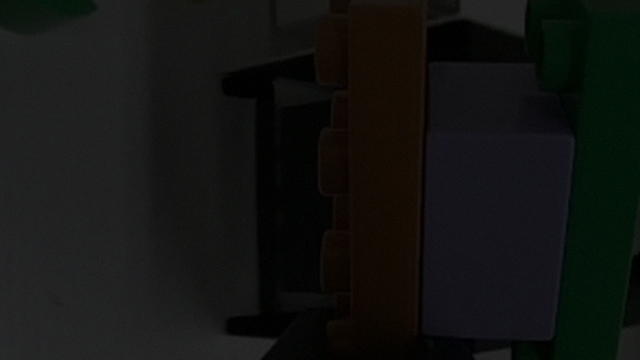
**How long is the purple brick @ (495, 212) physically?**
4.2 centimetres

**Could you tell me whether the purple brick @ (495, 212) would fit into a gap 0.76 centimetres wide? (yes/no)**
no

